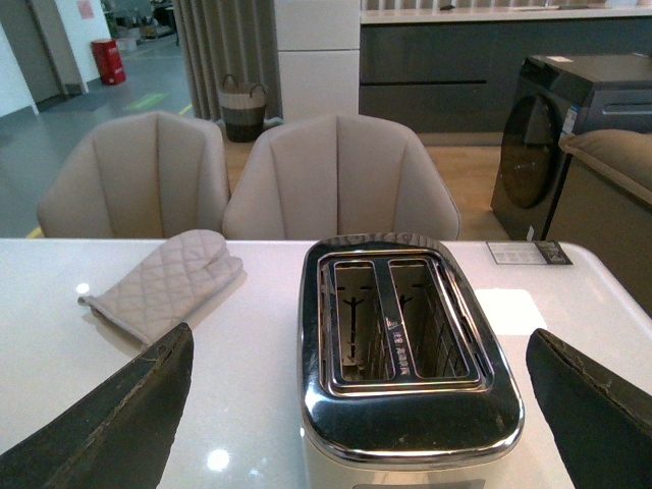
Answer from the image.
the boxy white toaster near (x=408, y=433) width estimate: 6.0 inches
